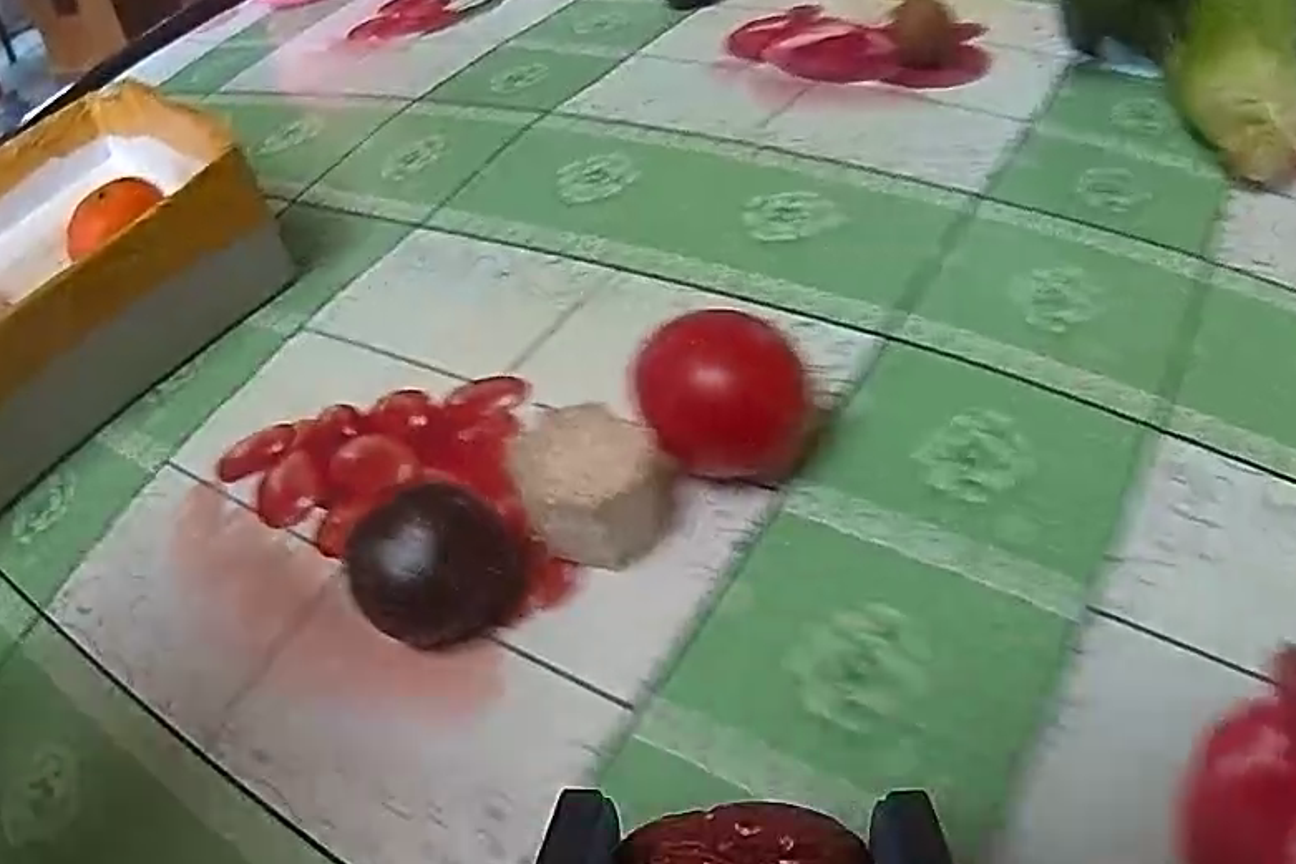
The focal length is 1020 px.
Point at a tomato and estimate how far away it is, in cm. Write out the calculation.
Pixel: (717, 380)
Endpoints: (634, 394), (812, 394)
Apparent size = 812 - 634 = 178 px
Actual size ≈ 3.0 cm
Depth = focal length · actual size / apparent size = 1020 · 3.0 / 178 = 17.2 cm
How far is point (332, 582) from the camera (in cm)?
18.3
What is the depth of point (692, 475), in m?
0.187
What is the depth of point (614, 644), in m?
0.168
